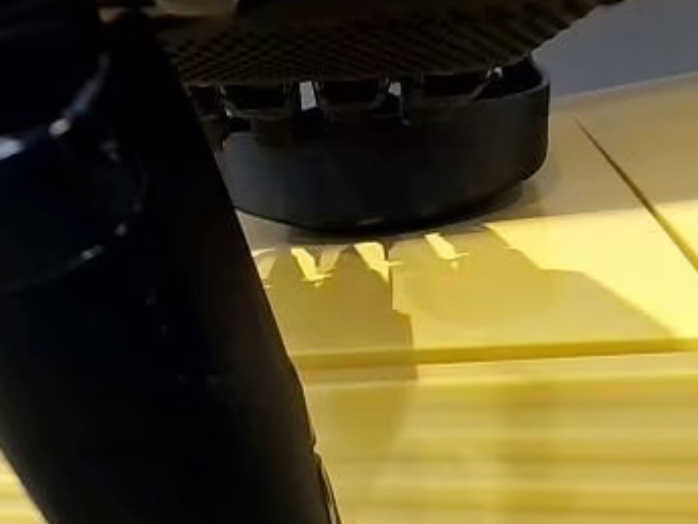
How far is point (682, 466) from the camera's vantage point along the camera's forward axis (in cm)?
11.6

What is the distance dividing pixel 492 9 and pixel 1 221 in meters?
0.05

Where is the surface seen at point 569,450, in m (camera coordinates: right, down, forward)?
(0.040, 0.035, 0.115)

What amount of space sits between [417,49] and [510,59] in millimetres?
13

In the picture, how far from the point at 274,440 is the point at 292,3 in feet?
0.15

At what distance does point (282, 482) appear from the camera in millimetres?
68

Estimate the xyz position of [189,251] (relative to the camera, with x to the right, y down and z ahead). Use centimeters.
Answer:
(-1.5, -0.1, 5.6)

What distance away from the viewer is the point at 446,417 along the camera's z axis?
11.5 cm

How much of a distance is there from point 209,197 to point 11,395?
0.03 m

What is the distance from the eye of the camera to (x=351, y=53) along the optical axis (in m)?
0.08

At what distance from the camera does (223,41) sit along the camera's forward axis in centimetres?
6.9

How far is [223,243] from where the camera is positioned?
60 mm

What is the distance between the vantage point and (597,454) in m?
0.12

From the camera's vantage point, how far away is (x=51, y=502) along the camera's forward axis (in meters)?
0.06

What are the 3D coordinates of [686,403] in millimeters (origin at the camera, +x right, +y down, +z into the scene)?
(61, 26, 115)

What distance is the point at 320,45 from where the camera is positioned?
0.250 ft
